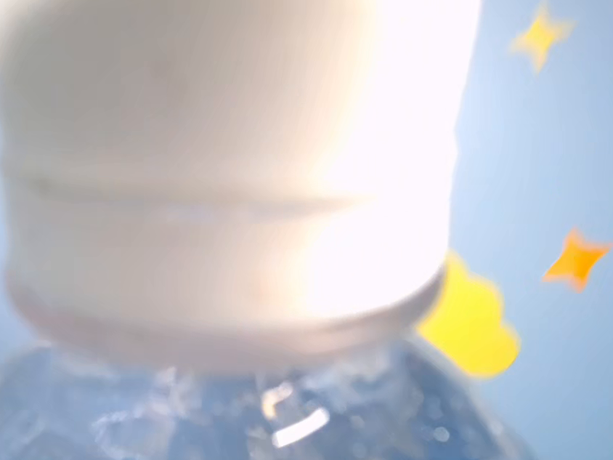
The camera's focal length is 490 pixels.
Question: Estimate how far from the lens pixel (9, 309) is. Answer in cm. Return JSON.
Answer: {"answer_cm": 43}

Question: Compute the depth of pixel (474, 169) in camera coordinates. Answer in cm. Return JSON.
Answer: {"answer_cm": 55}

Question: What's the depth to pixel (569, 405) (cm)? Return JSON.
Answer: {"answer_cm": 65}

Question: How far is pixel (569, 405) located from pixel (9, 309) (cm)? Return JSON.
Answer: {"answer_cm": 66}

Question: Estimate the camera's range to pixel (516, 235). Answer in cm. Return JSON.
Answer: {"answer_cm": 58}

